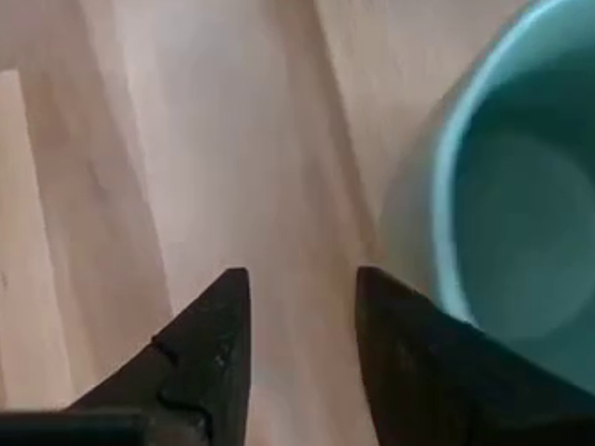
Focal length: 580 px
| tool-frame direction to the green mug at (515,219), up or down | down |
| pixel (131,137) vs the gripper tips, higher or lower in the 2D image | higher |
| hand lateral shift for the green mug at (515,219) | 8.2 cm to the right |
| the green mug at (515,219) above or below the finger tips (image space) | above |
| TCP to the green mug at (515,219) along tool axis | 9.4 cm |
